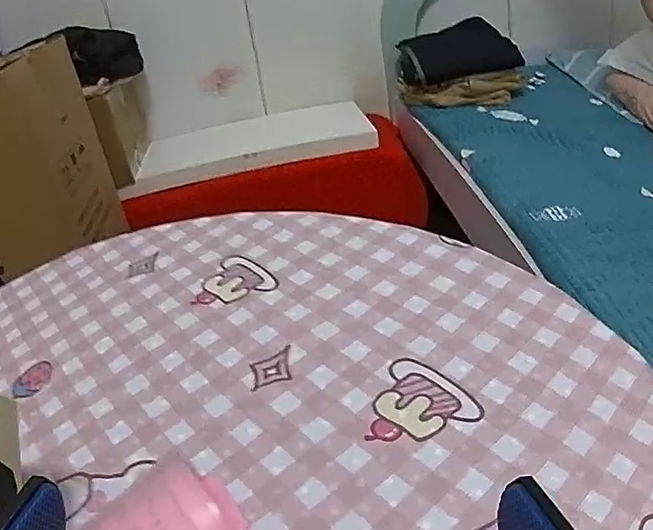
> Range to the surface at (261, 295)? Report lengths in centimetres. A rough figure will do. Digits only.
33
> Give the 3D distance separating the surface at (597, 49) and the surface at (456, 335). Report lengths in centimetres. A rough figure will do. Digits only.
169
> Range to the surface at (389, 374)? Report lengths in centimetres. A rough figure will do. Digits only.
26
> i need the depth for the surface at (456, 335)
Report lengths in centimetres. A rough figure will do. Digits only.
28
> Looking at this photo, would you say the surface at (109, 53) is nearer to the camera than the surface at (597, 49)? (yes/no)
yes
